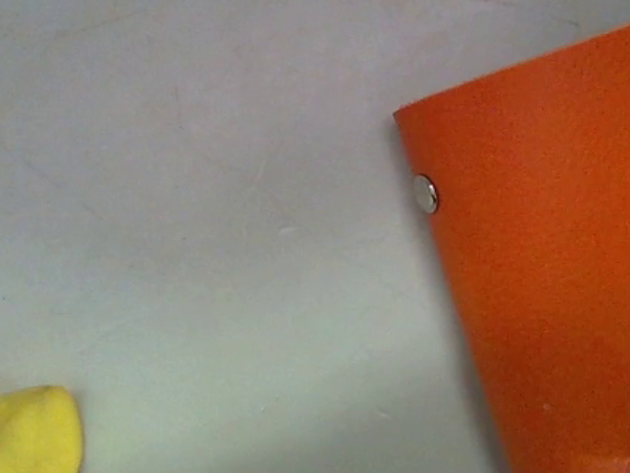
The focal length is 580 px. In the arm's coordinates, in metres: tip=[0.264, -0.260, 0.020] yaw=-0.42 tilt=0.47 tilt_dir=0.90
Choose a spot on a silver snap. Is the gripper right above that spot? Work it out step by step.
Silver snap: at (425, 191)
Where the gripper would land: (362, 402)
Gap right in the picture ~ 0.010 m
Gap up in the picture ~ 0.035 m
Picture right, in the arm's axes = (cos(yaw), sin(yaw)) = (cos(-0.42), sin(-0.42)) = (0.913, -0.408)
Picture up, in the arm's axes = (-sin(yaw), cos(yaw)) = (0.408, 0.913)
Move = gap right * picture right + gap up * picture up = 0.010 * (0.913, -0.408) + 0.035 * (0.408, 0.913) = (0.023, 0.028) m
Target = tip + move = (0.264, -0.260) + (0.023, 0.028) = (0.287, -0.232) m
Length of the move = sqrt(0.023**2 + 0.028**2) = 0.036 m
Lined up (within 0.02 m)? 0.036 >= 0.02, so no
